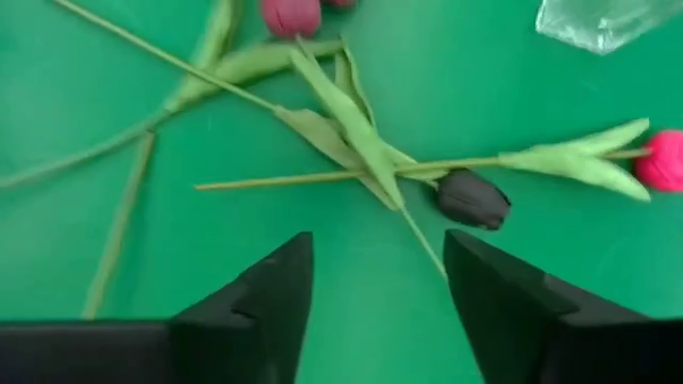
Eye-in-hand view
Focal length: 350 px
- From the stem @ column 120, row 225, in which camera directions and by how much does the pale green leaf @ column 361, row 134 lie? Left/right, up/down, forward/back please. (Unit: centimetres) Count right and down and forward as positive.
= [+16.4, -5.8, -2.2]
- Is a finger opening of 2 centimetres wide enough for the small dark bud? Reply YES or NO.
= NO.
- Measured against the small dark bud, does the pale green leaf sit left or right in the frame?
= left
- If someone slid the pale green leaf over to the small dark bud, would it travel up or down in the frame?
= down
